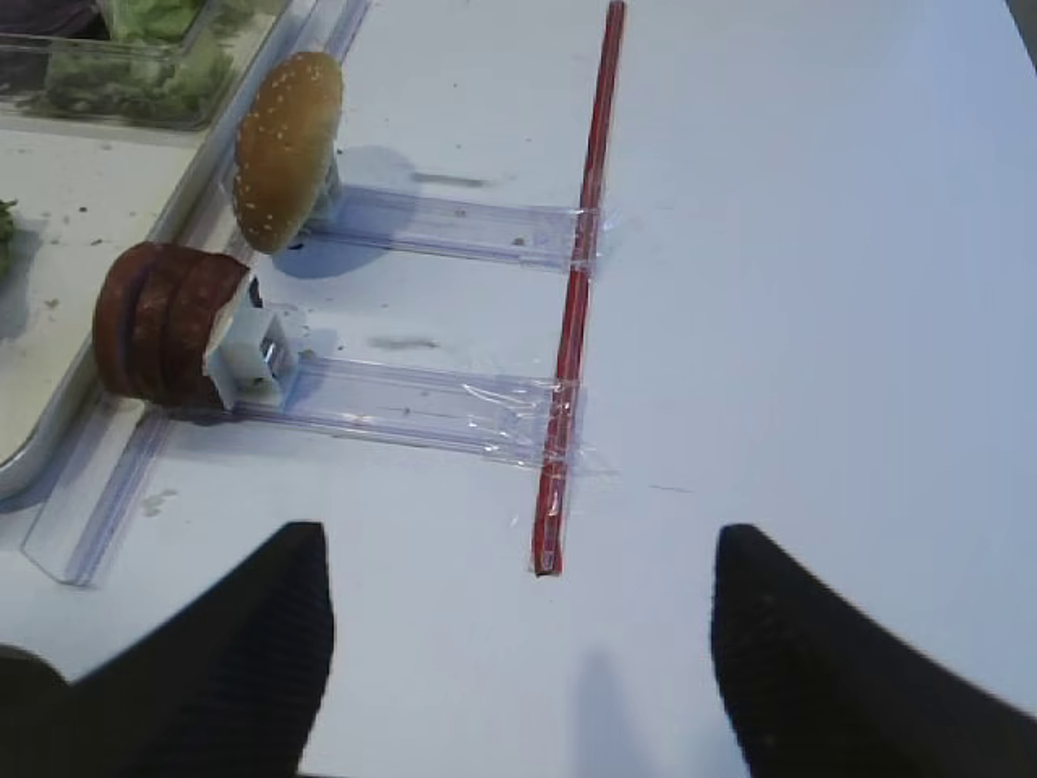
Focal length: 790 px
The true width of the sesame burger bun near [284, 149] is 4.3 cm.
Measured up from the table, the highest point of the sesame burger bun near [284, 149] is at 8.4 cm.
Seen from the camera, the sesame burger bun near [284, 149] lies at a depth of 32.4 cm.
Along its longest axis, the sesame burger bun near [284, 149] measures 8.8 cm.
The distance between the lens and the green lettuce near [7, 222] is 36.5 cm.
